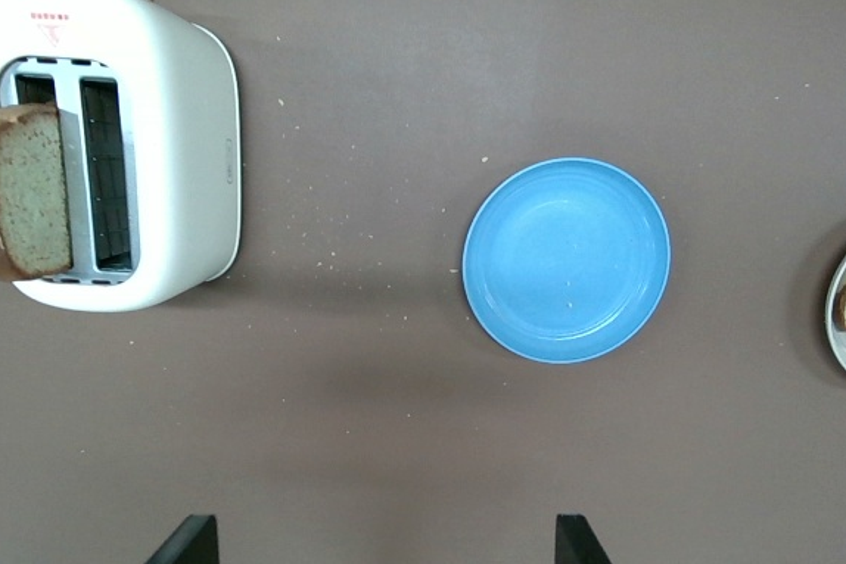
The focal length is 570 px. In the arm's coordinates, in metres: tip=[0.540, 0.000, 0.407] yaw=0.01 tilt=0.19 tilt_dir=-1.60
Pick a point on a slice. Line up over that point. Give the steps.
Slice: pixel (9, 178)
Where the gripper would land: (417, 256)
Error right in the image ≈ -0.237 m
Error up in the image ≈ 0.091 m
Image right, in the arm's axes = (cos(yaw), sin(yaw)) = (cos(0.01), sin(0.01)) = (1.000, 0.010)
Image up, in the arm's axes = (-sin(yaw), cos(yaw)) = (-0.010, 1.000)
Move = error right * image right + error up * image up = -0.237 * (1.000, 0.010) + 0.091 * (-0.010, 1.000) = (-0.238, 0.089) m
Goal = tip + move = (0.540, 0.000) + (-0.238, 0.089) = (0.302, 0.089) m
Length of the move = sqrt((-0.238)^2 + 0.089^2) = 0.254 m
Already lined up (within 0.02 m)? 0.254 >= 0.02, so no
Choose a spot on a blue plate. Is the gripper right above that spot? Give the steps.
Blue plate: pixel (565, 256)
Where the gripper would land: (417, 256)
Error right in the image ≈ 0.143 m
Error up in the image ≈ -0.001 m
Image right, in the arm's axes = (cos(yaw), sin(yaw)) = (cos(0.01), sin(0.01)) = (1.000, 0.010)
Image up, in the arm's axes = (-sin(yaw), cos(yaw)) = (-0.010, 1.000)
Move = error right * image right + error up * image up = 0.143 * (1.000, 0.010) + (-0.001) * (-0.010, 1.000) = (0.143, 0.000) m
Goal = tip + move = (0.540, 0.000) + (0.143, 0.000) = (0.683, 0.000) m
Length of the move = sqrt(0.143^2 + 0.000^2) = 0.143 m
Lined up (within 0.02 m)? 0.143 >= 0.02, so no
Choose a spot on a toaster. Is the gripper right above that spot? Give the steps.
Toaster: pixel (140, 80)
Where the gripper would land: (417, 256)
Error right in the image ≈ -0.176 m
Error up in the image ≈ 0.151 m
Image right, in the arm's axes = (cos(yaw), sin(yaw)) = (cos(0.01), sin(0.01)) = (1.000, 0.010)
Image up, in the arm's axes = (-sin(yaw), cos(yaw)) = (-0.010, 1.000)
Move = error right * image right + error up * image up = -0.176 * (1.000, 0.010) + 0.151 * (-0.010, 1.000) = (-0.178, 0.149) m
Goal = tip + move = (0.540, 0.000) + (-0.178, 0.149) = (0.362, 0.149) m
Length of the move = sqrt((-0.178)^2 + 0.149^2) = 0.232 m
Lined up (within 0.02 m)? 0.232 >= 0.02, so no
